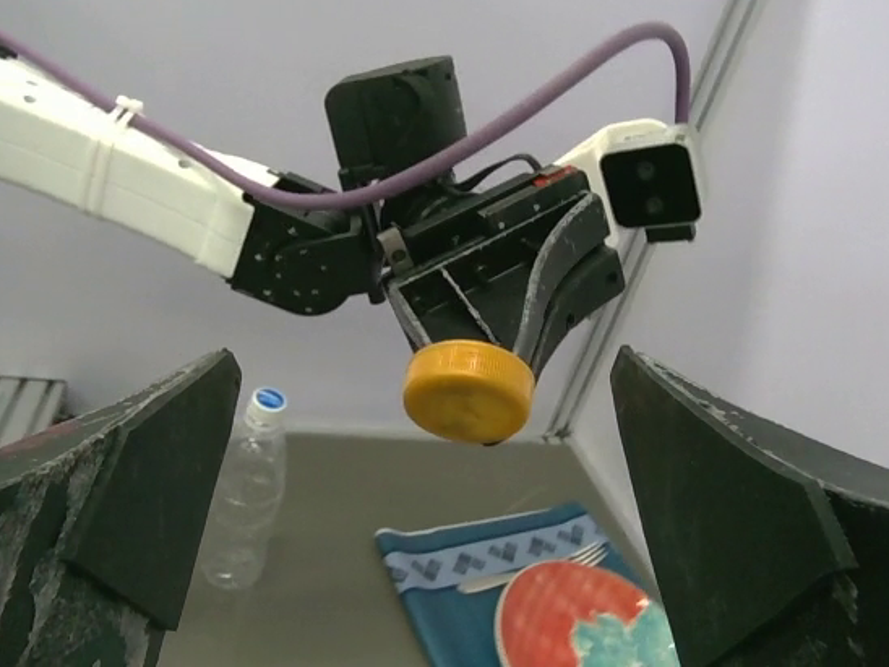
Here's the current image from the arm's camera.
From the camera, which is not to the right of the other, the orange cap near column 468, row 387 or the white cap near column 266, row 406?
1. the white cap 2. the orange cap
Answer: 1.
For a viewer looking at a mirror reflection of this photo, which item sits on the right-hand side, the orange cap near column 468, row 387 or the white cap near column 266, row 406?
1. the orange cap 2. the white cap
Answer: 2.
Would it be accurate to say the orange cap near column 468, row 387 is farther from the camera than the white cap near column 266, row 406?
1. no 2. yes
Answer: 1.
